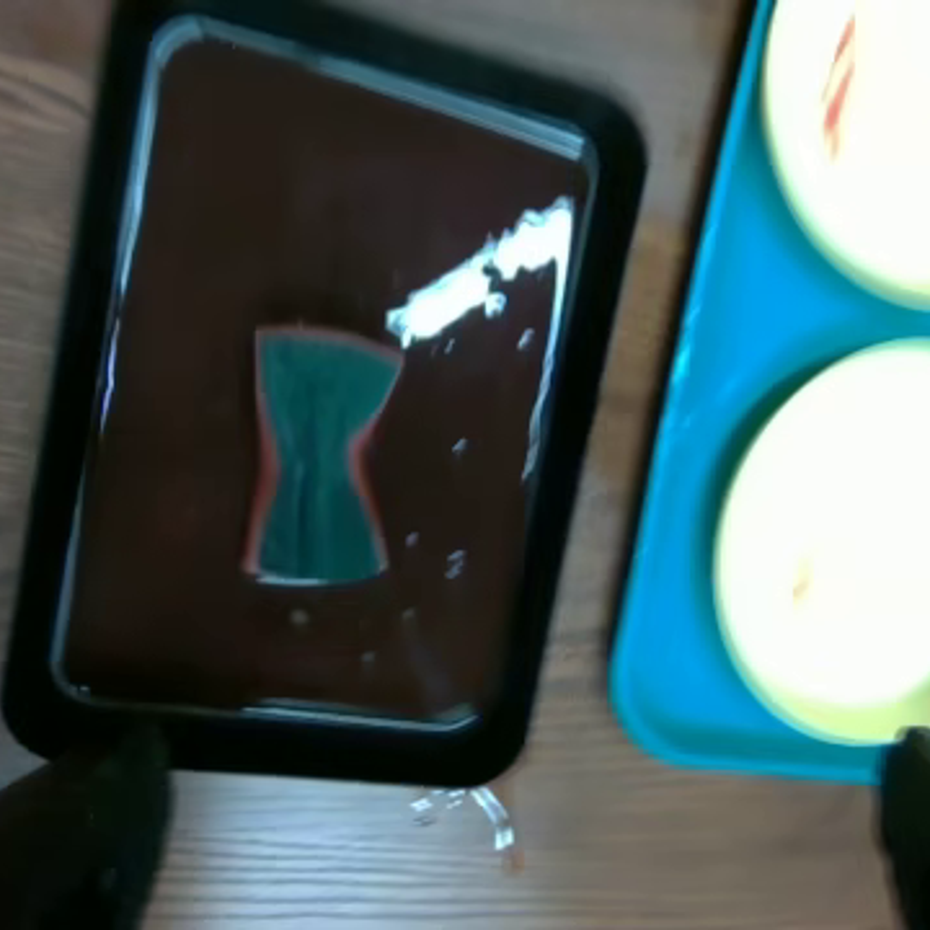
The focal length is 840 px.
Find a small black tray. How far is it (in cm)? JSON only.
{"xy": [223, 740], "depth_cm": 32.6}
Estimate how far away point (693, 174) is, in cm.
35.9
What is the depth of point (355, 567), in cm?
33.8
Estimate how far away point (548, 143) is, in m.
0.337
